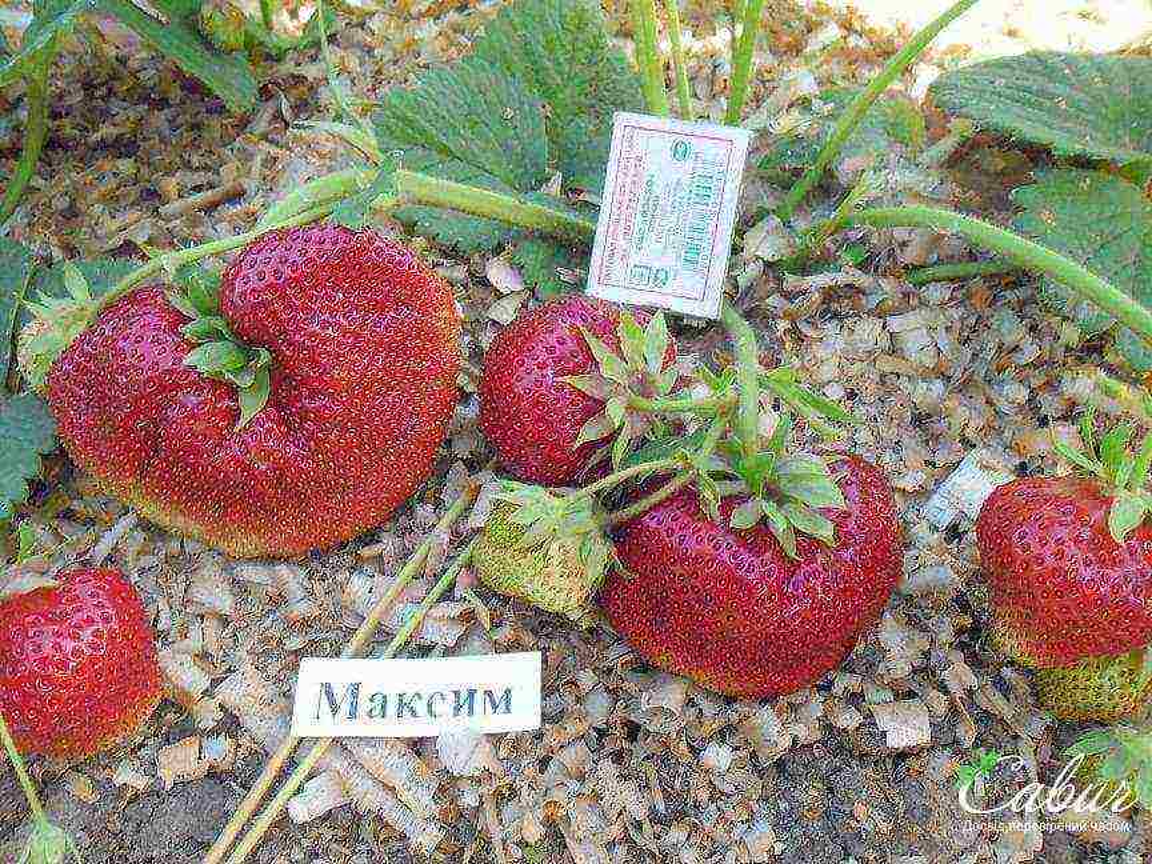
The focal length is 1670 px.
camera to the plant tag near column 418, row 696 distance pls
42.9 centimetres
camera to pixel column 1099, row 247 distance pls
46.6 centimetres
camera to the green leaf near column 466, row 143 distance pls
49.8 centimetres
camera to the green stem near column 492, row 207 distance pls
46.6 centimetres
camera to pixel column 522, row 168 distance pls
50.2 centimetres
